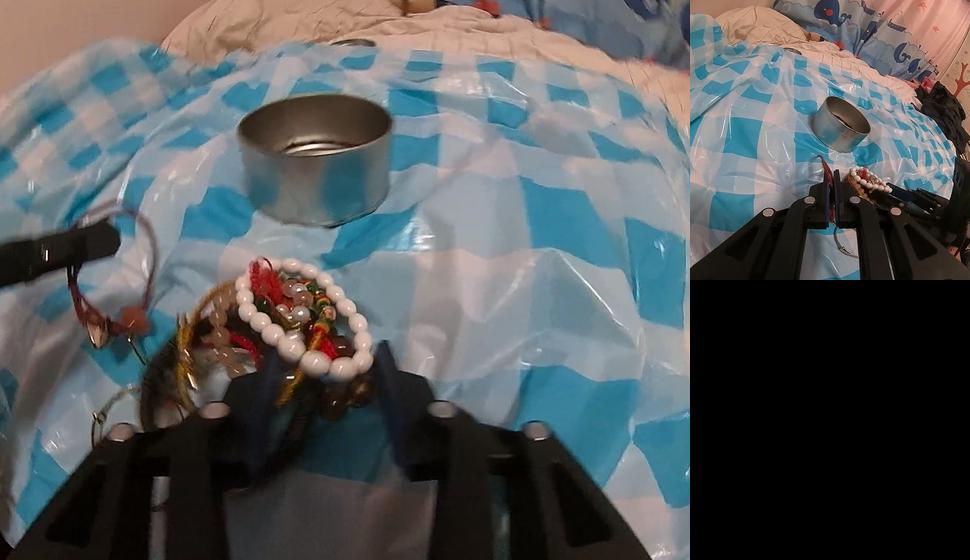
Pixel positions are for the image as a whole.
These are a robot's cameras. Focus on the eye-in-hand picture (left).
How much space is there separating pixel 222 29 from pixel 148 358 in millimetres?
756

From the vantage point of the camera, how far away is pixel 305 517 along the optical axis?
0.08m

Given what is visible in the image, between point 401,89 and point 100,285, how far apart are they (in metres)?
0.35

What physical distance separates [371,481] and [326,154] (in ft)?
0.47

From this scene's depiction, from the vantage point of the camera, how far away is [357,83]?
31.9 cm

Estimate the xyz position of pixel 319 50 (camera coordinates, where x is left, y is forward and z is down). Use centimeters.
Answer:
(3.7, 43.0, -38.4)

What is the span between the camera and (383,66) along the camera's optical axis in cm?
41.9

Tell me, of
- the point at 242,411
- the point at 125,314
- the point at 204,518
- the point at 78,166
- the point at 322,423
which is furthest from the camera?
the point at 78,166

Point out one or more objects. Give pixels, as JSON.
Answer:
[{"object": "white bead bracelet", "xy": [327, 319]}]

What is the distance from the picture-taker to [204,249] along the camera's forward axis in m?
0.18

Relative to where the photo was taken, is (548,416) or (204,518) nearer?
(204,518)

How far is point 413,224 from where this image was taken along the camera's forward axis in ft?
0.47

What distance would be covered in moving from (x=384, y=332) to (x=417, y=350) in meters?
0.02

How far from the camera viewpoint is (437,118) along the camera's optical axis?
0.27 m

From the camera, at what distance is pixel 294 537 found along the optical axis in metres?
0.08

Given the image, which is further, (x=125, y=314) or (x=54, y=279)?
(x=54, y=279)

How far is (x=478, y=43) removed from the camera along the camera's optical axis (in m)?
0.47

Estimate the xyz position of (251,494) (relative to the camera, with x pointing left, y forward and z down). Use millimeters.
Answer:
(32, 89, 75)
